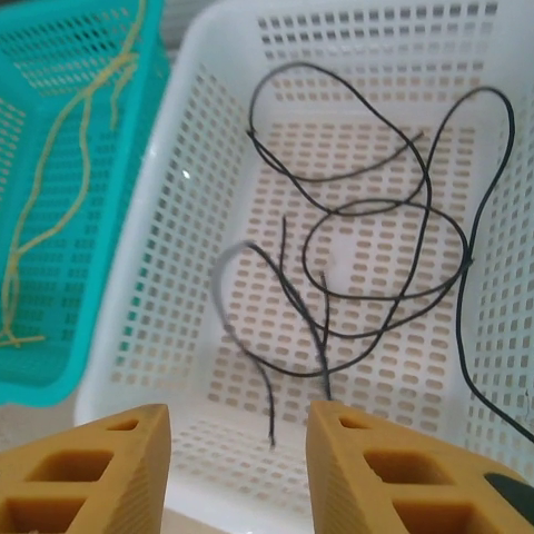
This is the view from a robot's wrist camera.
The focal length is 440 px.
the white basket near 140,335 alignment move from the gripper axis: Left 0.070m; down 0.111m.
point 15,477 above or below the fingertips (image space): Below.
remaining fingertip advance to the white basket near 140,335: 0.183m.
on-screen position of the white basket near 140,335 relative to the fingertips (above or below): Above.
